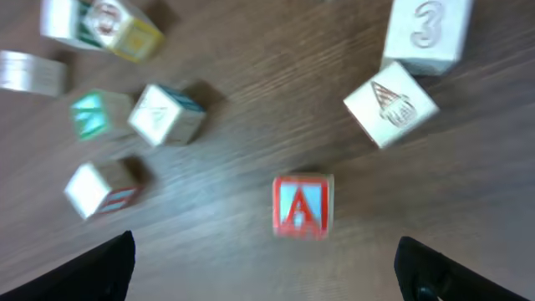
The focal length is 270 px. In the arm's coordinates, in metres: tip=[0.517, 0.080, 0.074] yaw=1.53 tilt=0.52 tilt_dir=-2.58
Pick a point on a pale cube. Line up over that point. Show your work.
Pale cube: at (32, 74)
Going straight down, the gripper lands at: (294, 216)
Offset right in the picture ≈ -0.217 m
Offset up in the picture ≈ 0.093 m
Picture right, in the arm's axes = (cos(yaw), sin(yaw)) = (cos(1.53), sin(1.53)) = (0.041, 0.999)
Picture up, in the arm's axes = (-sin(yaw), cos(yaw)) = (-0.999, 0.041)
Move = offset right · picture right + offset up · picture up = -0.217 · (0.041, 0.999) + 0.093 · (-0.999, 0.041) = (-0.102, -0.213) m
New position = tip + move = (0.517, 0.080) + (-0.102, -0.213) = (0.415, -0.133) m
Length of the move = √((-0.102)² + (-0.213)²) = 0.236 m
Already lined up (within 0.02 m)? 0.236 ≥ 0.02, so no
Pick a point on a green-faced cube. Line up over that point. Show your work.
Green-faced cube: at (101, 109)
Going straight down, the gripper lands at: (294, 216)
Offset right in the picture ≈ -0.138 m
Offset up in the picture ≈ 0.061 m
Picture right, in the arm's axes = (cos(yaw), sin(yaw)) = (cos(1.53), sin(1.53)) = (0.041, 0.999)
Picture up, in the arm's axes = (-sin(yaw), cos(yaw)) = (-0.999, 0.041)
Move = offset right · picture right + offset up · picture up = -0.138 · (0.041, 0.999) + 0.061 · (-0.999, 0.041) = (-0.067, -0.135) m
New position = tip + move = (0.517, 0.080) + (-0.067, -0.135) = (0.450, -0.055) m
Length of the move = √((-0.067)² + (-0.135)²) = 0.151 m
Already lined up (within 0.02 m)? 0.151 ≥ 0.02, so no
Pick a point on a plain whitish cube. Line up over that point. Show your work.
Plain whitish cube: at (390, 104)
Going straight down, the gripper lands at: (294, 216)
Offset right in the picture ≈ 0.047 m
Offset up in the picture ≈ 0.057 m
Picture right, in the arm's axes = (cos(yaw), sin(yaw)) = (cos(1.53), sin(1.53)) = (0.041, 0.999)
Picture up, in the arm's axes = (-sin(yaw), cos(yaw)) = (-0.999, 0.041)
Move = offset right · picture right + offset up · picture up = 0.047 · (0.041, 0.999) + 0.057 · (-0.999, 0.041) = (-0.055, 0.049) m
New position = tip + move = (0.517, 0.080) + (-0.055, 0.049) = (0.462, 0.129) m
Length of the move = √((-0.055)² + 0.049²) = 0.074 m
Already lined up (within 0.02 m)? 0.074 ≥ 0.02, so no
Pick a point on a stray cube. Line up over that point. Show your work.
Stray cube: at (428, 26)
Going straight down, the gripper lands at: (294, 216)
Offset right in the picture ≈ 0.061 m
Offset up in the picture ≈ 0.092 m
Picture right, in the arm's axes = (cos(yaw), sin(yaw)) = (cos(1.53), sin(1.53)) = (0.041, 0.999)
Picture up, in the arm's axes = (-sin(yaw), cos(yaw)) = (-0.999, 0.041)
Move = offset right · picture right + offset up · picture up = 0.061 · (0.041, 0.999) + 0.092 · (-0.999, 0.041) = (-0.089, 0.065) m
New position = tip + move = (0.517, 0.080) + (-0.089, 0.065) = (0.428, 0.145) m
Length of the move = √((-0.089)² + 0.065²) = 0.110 m
Already lined up (within 0.02 m)? 0.110 ≥ 0.02, so no
